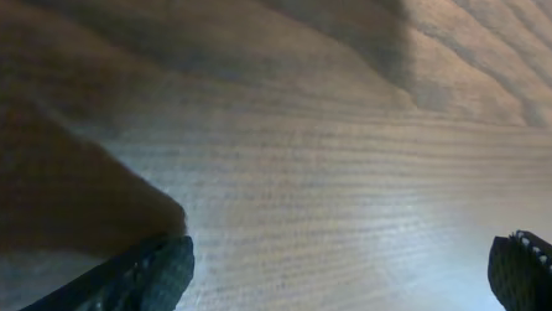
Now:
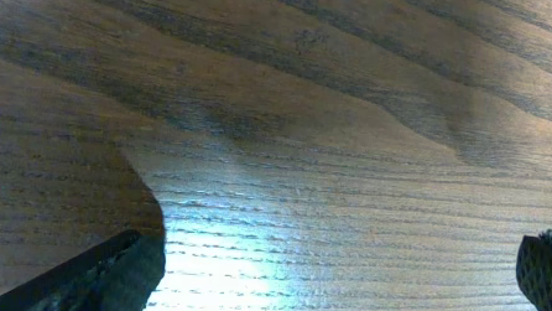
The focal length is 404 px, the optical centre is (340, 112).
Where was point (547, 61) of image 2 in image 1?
[483, 17]
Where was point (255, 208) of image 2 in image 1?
[237, 154]
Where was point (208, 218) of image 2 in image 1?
[190, 167]
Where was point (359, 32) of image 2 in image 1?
out of view
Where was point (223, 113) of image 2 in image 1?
[213, 53]
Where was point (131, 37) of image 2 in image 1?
out of view
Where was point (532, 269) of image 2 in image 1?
on the gripper
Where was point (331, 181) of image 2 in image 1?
[309, 125]
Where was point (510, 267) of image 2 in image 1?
[438, 197]
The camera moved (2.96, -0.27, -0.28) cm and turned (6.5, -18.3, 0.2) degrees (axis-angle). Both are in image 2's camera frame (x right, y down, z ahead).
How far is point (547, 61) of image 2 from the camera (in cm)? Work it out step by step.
Same point in image 1: (483, 17)
Lens distortion: small
Corrected for the turn = (483, 17) rotated by (-6.5, 18.3, -0.2) degrees = (647, 51)
Shift in x = 647 - 547 = 100 px
Pixels from centre = 647 - 340 = 307 px
Depth = (focal length × move right - pixels from centre × move ahead) / shift = (404 × 2.96 - 307 × (-0.28)) / 100 = (1195.84 - (-85.96)) / 100 = 1281.8 / 100 = 12.8 cm
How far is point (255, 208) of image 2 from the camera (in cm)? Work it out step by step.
Same point in image 1: (237, 154)
Lens distortion: small
Corrected for the turn = (237, 154) rotated by (-6.5, 18.3, -0.2) degrees = (368, 200)
Shift in x = 368 - 255 = 113 px
Pixels from centre = 368 - 340 = 28 px
Depth = (focal length × move right - pixels from centre × move ahead) / shift = (404 × 2.96 - 28 × (-0.28)) / 113 = (1195.84 - (-7.84)) / 113 = 1203.68 / 113 = 10.7 cm
